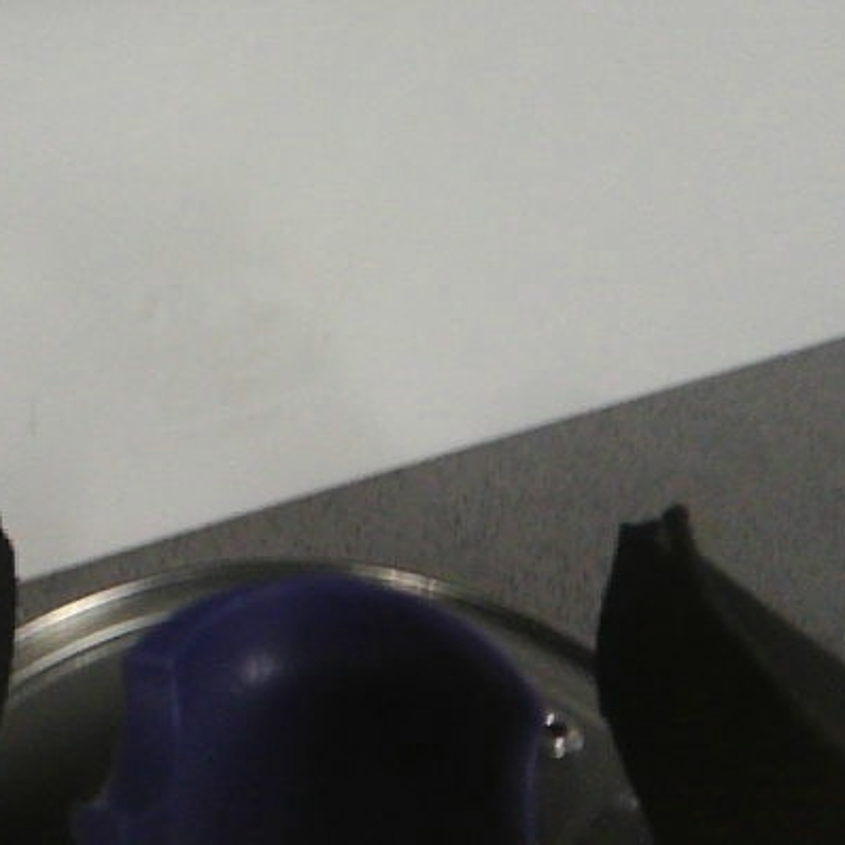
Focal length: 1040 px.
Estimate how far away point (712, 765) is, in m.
0.090
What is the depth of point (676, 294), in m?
0.531
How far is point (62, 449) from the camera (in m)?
0.404
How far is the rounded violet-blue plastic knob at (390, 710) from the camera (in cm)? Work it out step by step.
Real size ≈ 5.4 cm
Edge pixels: (126, 710), (542, 710)
Apparent size = 542 - 126 = 416 px
Distance = focal length × real size / apparent size = 1040 × 5.4 / 416 = 13.5 cm
